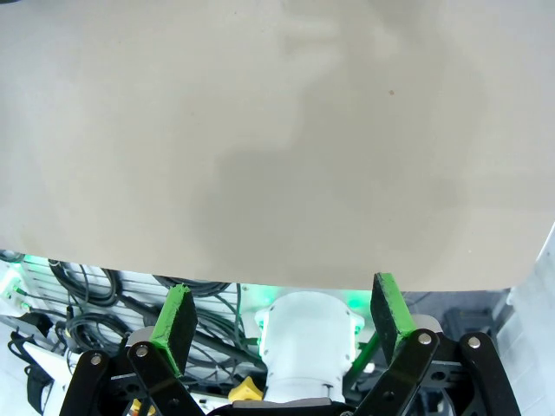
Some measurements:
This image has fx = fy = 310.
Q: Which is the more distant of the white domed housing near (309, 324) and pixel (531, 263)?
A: the white domed housing near (309, 324)
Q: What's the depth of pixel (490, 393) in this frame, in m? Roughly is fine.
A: 0.06 m
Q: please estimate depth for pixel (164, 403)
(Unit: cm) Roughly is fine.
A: 7 cm
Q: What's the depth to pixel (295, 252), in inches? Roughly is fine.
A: 11 in
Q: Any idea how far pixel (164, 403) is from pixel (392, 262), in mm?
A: 232 mm
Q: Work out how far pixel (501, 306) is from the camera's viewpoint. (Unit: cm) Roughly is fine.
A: 144 cm
